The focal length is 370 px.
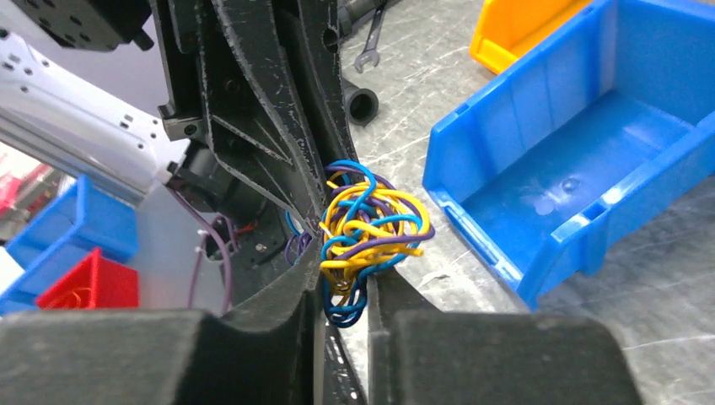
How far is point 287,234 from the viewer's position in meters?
0.497

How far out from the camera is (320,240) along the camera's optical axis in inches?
5.29

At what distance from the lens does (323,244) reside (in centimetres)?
12.6

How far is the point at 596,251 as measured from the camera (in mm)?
277

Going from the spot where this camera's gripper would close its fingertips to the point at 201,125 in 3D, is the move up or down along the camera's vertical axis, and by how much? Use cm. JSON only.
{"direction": "up", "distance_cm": 5.4}

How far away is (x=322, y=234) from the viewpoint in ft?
0.447

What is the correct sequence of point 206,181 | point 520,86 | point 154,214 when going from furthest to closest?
point 154,214, point 206,181, point 520,86

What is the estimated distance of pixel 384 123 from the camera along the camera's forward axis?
0.529 metres

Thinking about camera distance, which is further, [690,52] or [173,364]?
[690,52]

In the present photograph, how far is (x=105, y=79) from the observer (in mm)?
624

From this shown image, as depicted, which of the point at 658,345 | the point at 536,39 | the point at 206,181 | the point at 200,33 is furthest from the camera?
the point at 536,39

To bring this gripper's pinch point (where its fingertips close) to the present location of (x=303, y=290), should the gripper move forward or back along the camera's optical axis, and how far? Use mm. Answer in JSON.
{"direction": "back", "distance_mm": 60}

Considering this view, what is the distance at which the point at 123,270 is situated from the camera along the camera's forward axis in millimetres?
602

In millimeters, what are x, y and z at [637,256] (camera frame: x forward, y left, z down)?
(304, -229, 47)

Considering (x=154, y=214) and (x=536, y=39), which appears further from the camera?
(x=154, y=214)

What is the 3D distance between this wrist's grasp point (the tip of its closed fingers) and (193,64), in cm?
10.7

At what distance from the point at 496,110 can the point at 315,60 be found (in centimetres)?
23.9

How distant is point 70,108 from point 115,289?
307mm

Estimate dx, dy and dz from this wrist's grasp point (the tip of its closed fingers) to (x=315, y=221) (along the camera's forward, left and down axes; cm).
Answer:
(0.1, 1.4, -1.0)

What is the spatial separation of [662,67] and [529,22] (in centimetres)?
19.3

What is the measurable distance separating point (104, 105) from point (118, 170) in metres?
0.378

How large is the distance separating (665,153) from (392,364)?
275mm

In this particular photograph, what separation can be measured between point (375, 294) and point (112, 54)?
2.364 ft

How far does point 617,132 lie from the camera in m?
0.360

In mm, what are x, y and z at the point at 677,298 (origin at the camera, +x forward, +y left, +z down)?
(278, -241, 75)

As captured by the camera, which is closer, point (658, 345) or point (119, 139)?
point (658, 345)

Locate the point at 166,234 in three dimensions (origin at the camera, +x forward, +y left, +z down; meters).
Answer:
(0.649, 0.352, 0.059)
